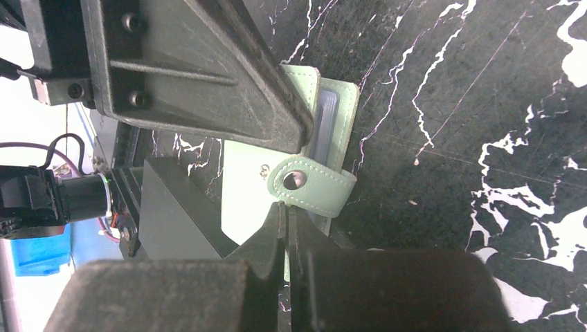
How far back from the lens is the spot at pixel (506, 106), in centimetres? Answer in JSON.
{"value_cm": 10.2}
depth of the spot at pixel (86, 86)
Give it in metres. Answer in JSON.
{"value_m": 0.120}
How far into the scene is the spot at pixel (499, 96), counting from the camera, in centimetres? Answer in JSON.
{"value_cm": 10.3}
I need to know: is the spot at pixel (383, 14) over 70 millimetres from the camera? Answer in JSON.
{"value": true}
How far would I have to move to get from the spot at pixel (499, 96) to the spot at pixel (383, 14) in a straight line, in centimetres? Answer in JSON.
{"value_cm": 5.8}
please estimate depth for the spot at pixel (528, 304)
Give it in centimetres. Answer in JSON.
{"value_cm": 10.5}
